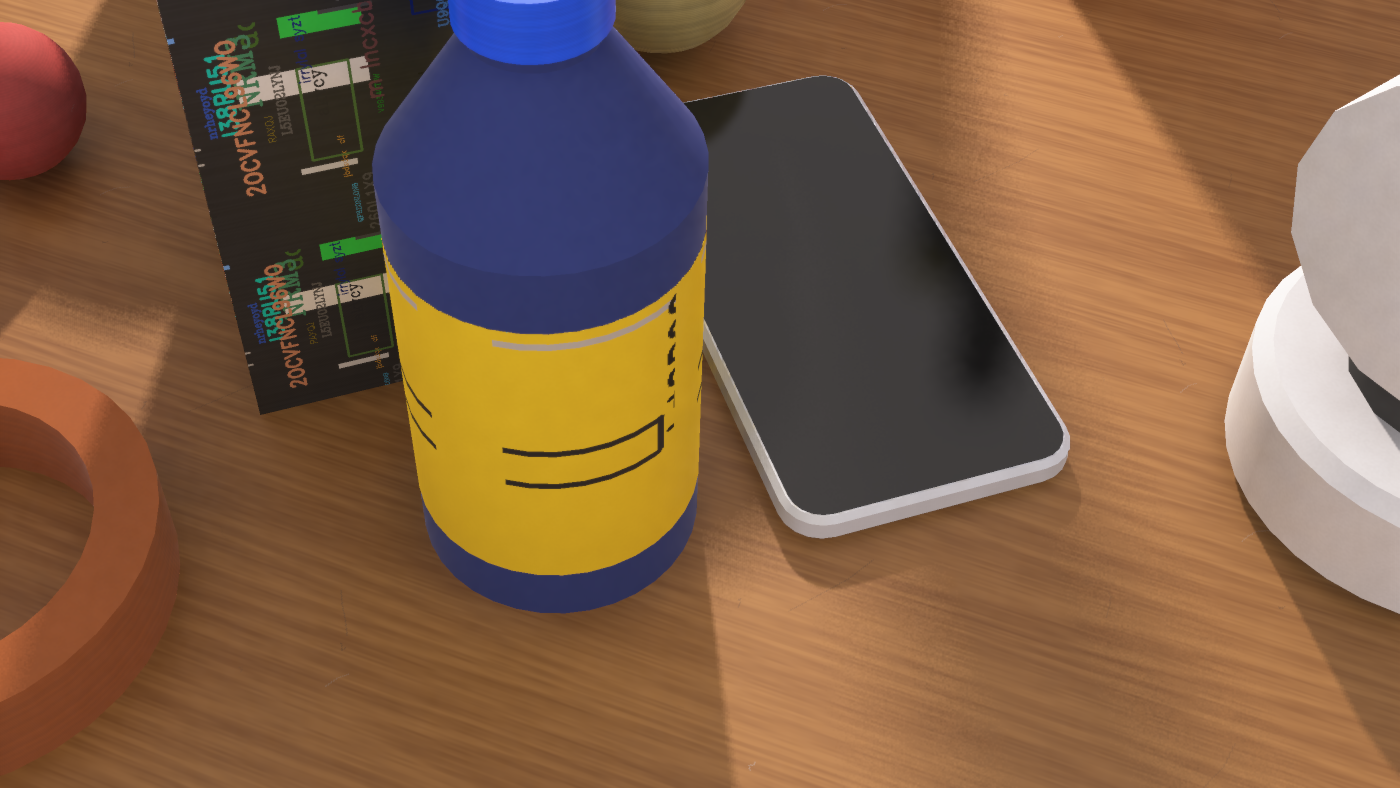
The surface at 1361,352 has a depth from the camera of 0.385 m.
From the lens, the surface at 1139,15 is about 0.563 m away.
The estimated depth of the phone located at 853,322 from the camera is 0.460 m.
Seen from the camera, the surface at 526,778 lies at a depth of 0.380 m.
Straight-line distance, the surface at 1361,352 to the phone located at 853,322: 0.128 m.
